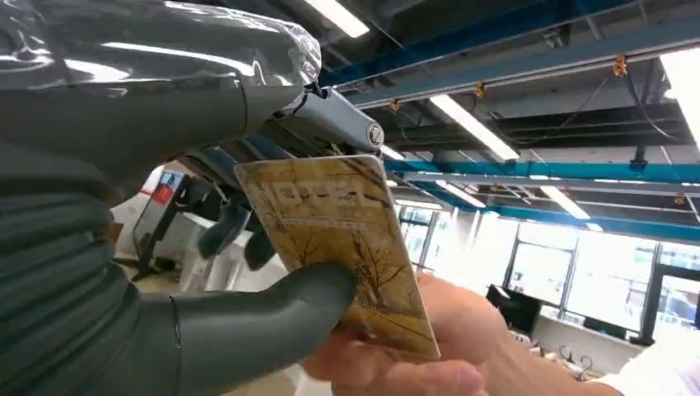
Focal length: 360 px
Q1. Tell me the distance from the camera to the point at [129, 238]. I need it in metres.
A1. About 1.5 meters.

